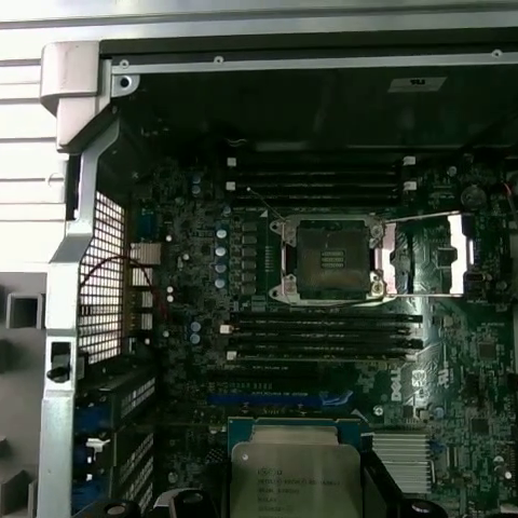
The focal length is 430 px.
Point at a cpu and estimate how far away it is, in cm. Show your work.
Pixel: (294, 476)
Edges: (231, 467), (359, 467)
Size in pixels = 359 - 231 = 128 px
True size: about 4.2 cm
Distance = focal length * true size / size in pixels = 430 * 4.2 / 128 = 14.1 cm
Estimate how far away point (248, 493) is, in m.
0.140
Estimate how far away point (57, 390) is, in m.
0.207
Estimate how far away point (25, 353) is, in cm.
37.1
